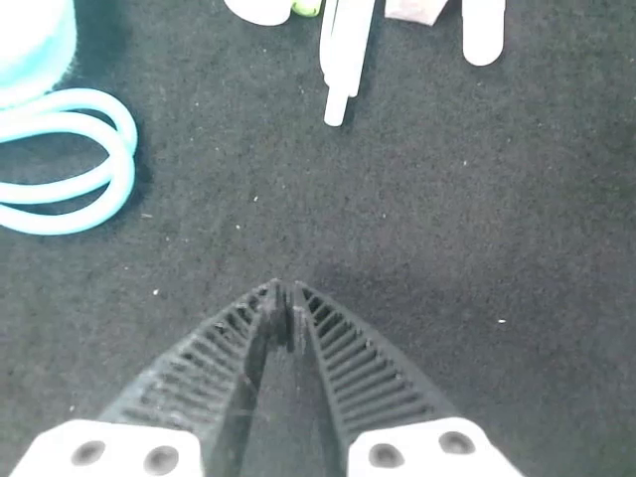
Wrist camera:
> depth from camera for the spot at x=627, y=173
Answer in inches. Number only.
5.6
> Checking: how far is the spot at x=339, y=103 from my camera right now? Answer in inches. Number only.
5.6
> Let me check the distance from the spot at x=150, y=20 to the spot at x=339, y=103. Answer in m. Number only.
0.068
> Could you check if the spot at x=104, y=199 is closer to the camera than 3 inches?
Nope.
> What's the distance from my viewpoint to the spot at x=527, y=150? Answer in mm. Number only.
144
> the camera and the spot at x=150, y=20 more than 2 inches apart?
Yep.
